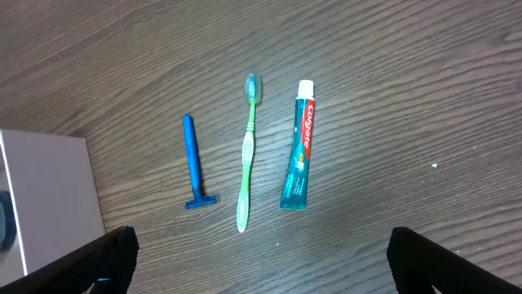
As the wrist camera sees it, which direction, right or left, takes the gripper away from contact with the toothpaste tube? Left.
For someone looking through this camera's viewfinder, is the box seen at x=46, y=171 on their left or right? Left.
